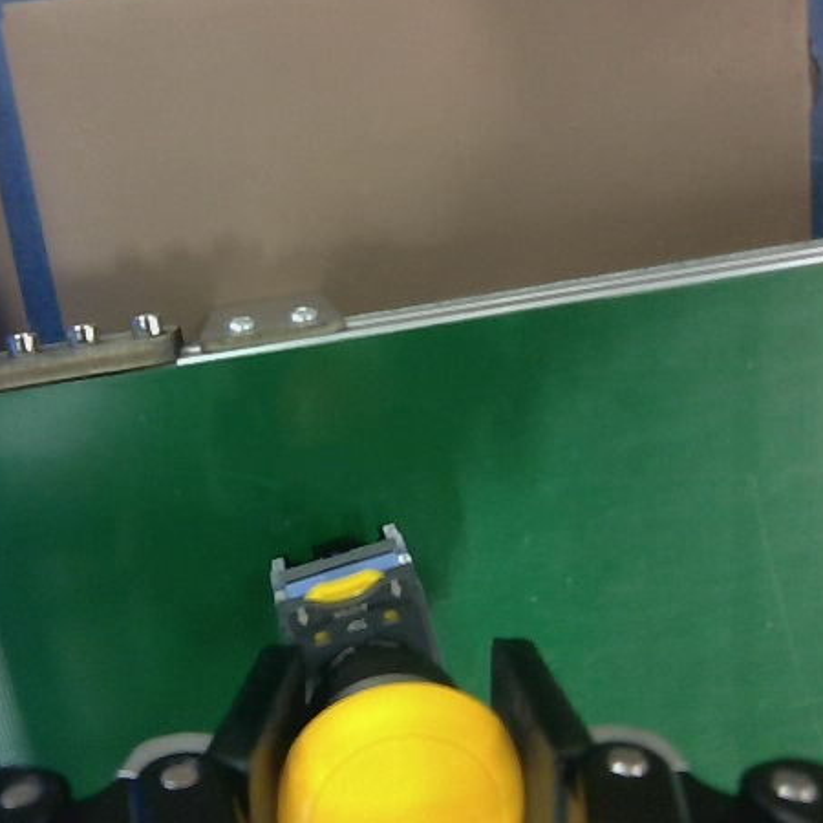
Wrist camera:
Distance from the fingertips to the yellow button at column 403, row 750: 37 millimeters.
